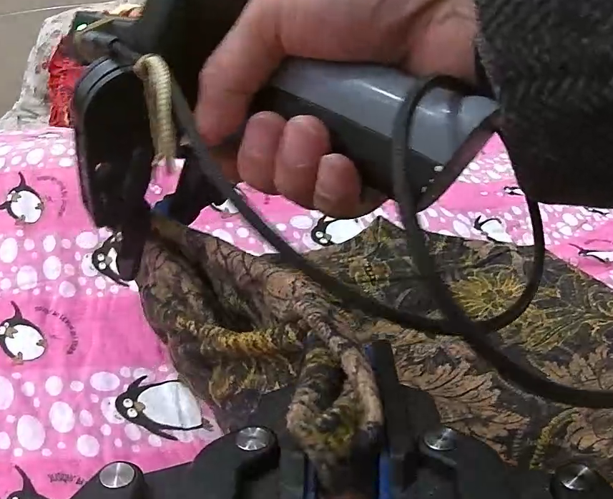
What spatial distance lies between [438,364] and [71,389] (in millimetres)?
235

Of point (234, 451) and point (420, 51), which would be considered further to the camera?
point (420, 51)

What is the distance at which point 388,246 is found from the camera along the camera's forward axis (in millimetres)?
373

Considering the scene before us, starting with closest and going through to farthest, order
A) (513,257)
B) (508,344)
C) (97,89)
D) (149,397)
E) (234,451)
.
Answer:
1. (234,451)
2. (97,89)
3. (149,397)
4. (508,344)
5. (513,257)

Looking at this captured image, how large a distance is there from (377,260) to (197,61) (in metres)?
0.253

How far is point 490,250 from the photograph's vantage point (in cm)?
39.9

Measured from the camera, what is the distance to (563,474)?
60 mm

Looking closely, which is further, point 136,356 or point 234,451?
point 136,356

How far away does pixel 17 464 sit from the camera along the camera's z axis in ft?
0.601

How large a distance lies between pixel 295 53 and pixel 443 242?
12.08 inches

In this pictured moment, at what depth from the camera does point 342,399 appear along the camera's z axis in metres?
0.095

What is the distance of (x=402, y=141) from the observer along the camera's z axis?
0.379 feet

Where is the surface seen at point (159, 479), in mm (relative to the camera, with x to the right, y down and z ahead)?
(-28, 43, 71)

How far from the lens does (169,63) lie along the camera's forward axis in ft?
0.451

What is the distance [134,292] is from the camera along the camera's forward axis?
320 millimetres

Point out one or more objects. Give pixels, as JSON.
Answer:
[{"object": "patterned garment", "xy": [492, 332]}]

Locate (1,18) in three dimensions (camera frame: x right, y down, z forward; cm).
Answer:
(-95.0, -68.1, 96.3)

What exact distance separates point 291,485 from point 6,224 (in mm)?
361
